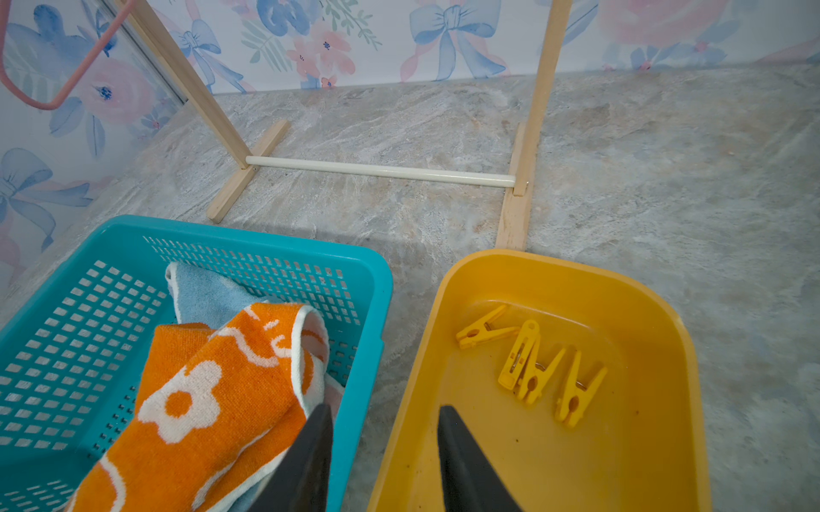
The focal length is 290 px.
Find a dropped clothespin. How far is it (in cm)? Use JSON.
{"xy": [528, 338], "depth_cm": 24.2}
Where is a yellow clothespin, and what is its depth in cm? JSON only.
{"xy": [576, 395], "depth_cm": 22.5}
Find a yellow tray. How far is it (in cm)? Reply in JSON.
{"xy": [628, 461], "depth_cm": 20.4}
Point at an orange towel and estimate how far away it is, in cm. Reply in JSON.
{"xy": [232, 388], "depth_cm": 20.5}
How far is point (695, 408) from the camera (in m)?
0.165
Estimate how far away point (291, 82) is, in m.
0.635
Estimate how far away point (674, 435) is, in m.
0.173
